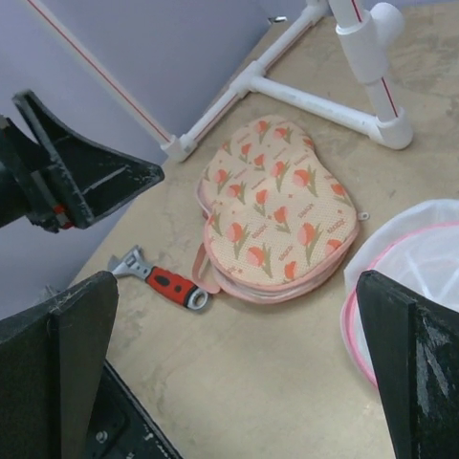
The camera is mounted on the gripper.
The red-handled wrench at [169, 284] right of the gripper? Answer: No
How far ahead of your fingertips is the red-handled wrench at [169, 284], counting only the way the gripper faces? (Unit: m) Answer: Roughly 0.225 meters
